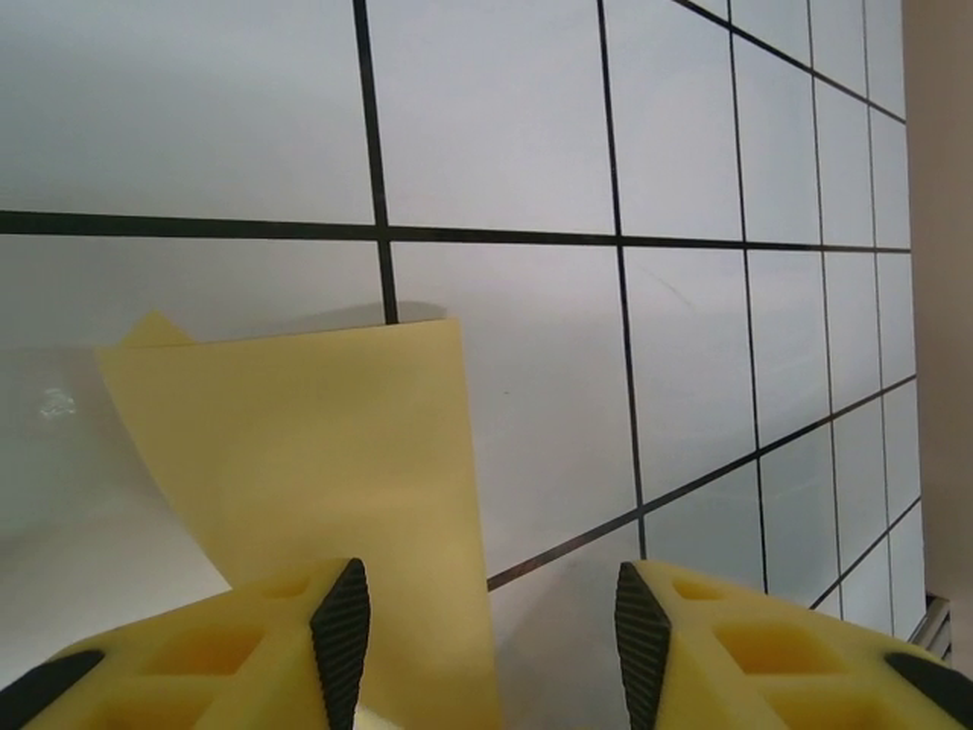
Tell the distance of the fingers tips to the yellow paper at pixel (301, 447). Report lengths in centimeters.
Right now, the yellow paper at pixel (301, 447) is 6.3 cm from the gripper tips.
